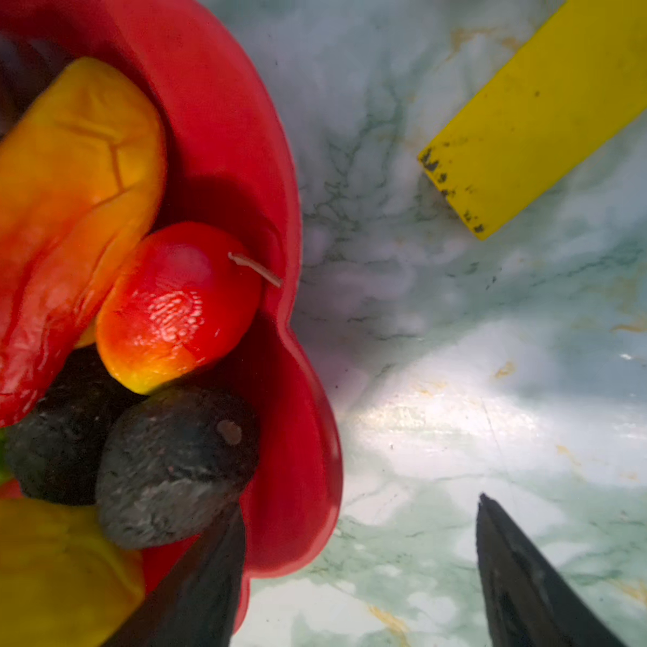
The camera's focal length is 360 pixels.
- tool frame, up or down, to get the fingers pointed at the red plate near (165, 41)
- Go up.
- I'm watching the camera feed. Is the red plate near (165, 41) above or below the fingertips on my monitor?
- In the picture, the red plate near (165, 41) is above the fingertips.
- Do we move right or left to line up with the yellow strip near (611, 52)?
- Right.
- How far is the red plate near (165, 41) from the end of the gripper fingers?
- Something like 12.8 cm.
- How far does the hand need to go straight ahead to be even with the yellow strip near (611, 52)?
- That'd be 3.5 cm.
